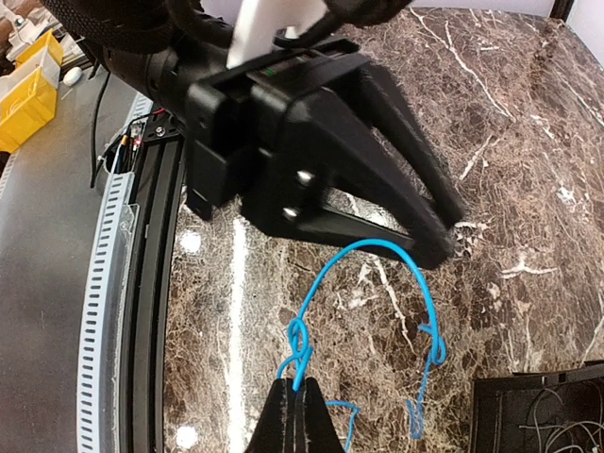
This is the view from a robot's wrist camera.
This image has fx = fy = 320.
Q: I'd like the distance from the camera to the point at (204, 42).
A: 12.5 centimeters
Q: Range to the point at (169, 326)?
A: 30.8 centimeters
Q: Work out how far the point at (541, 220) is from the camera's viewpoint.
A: 27.9 centimeters
